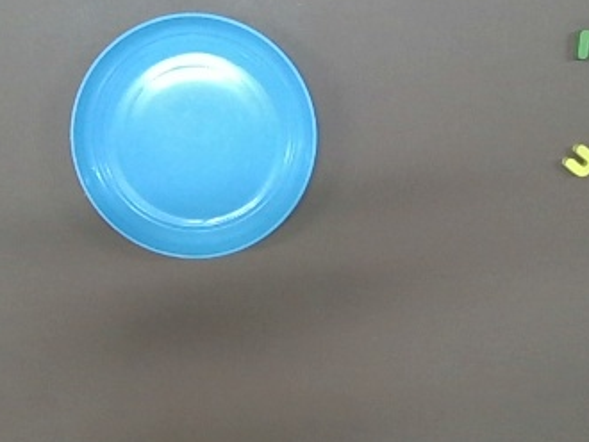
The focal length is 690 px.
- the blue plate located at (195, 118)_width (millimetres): 197
